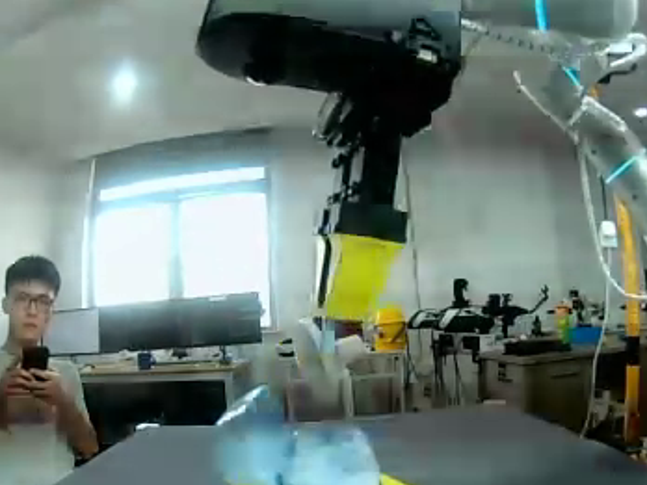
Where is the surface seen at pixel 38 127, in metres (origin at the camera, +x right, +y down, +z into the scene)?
(-2.176, -1.047, 2.375)

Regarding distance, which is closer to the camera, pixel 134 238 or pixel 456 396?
pixel 456 396

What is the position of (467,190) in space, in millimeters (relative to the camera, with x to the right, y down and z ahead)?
(1114, -445, 2924)

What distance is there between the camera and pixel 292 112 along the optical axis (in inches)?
114.11

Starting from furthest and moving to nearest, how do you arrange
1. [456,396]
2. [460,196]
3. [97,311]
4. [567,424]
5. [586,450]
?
[460,196], [97,311], [456,396], [567,424], [586,450]

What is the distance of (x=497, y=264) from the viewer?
2.791 meters

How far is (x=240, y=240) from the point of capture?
9.617 feet

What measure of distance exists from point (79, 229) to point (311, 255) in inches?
76.73

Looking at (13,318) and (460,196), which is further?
(460,196)

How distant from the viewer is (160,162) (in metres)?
2.979

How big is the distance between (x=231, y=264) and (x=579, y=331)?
7.774ft

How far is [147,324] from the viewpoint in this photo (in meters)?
2.347

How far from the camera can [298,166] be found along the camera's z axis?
2.987m

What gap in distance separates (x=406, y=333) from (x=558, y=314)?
951mm

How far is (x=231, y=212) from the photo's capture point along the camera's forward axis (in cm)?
298.7

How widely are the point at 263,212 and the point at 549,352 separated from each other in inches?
86.88

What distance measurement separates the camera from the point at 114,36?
189.5cm

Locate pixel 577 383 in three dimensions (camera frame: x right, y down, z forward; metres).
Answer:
(1.064, 0.528, 1.301)

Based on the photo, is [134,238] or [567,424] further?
[134,238]

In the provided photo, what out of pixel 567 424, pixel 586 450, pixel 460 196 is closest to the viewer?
pixel 586 450

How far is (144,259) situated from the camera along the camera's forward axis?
2873mm

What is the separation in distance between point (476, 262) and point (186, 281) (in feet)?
7.209

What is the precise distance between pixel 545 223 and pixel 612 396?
72.54 inches
